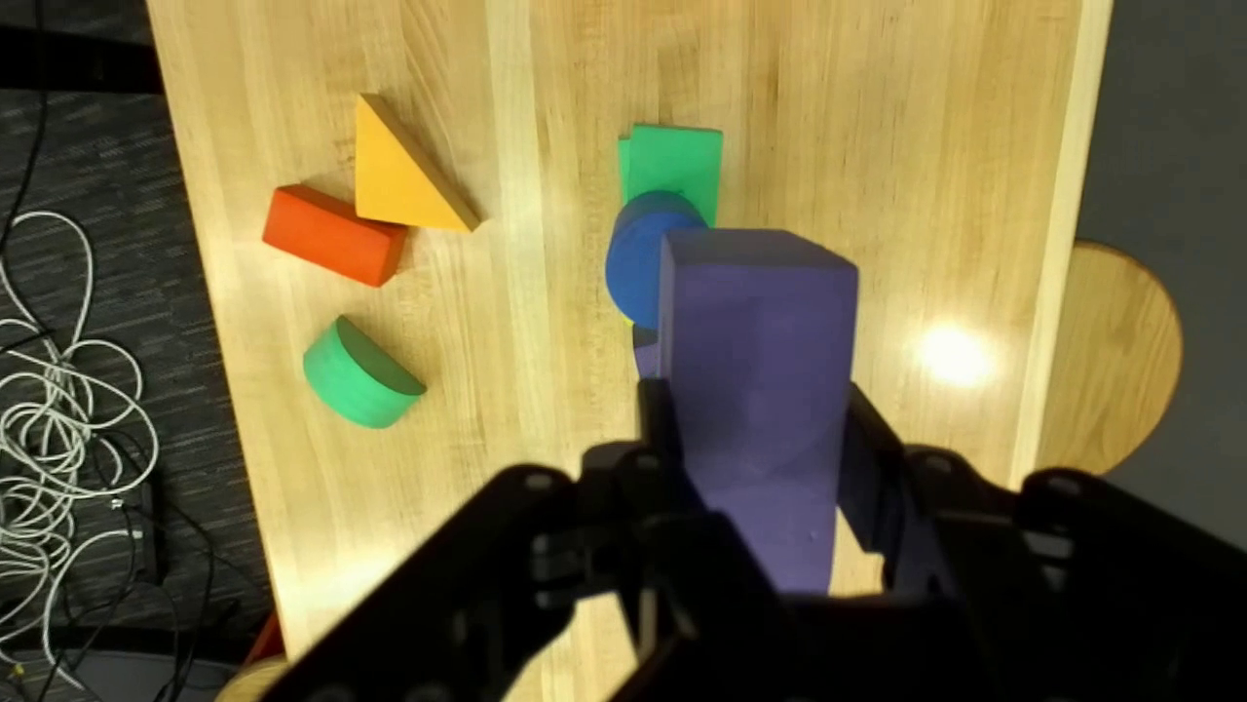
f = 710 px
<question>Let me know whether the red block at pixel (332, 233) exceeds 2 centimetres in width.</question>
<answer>yes</answer>
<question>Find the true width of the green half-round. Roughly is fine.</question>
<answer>5 centimetres</answer>
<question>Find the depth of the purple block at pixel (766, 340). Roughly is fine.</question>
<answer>15 centimetres</answer>
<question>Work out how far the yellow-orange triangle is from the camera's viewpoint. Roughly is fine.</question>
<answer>44 centimetres</answer>
